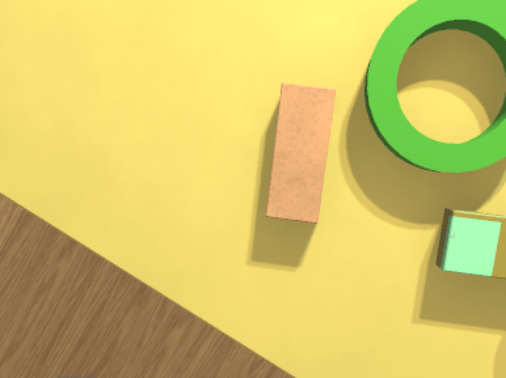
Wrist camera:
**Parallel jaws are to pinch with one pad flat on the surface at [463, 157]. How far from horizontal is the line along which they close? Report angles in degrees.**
90°.

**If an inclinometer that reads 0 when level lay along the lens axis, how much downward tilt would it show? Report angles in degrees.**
82°.

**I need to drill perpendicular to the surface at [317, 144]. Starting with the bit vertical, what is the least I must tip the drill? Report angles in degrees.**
0°.

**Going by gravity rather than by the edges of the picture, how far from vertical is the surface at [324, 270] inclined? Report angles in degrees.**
90°.

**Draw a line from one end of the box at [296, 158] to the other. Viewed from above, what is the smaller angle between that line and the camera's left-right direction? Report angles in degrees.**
83°.

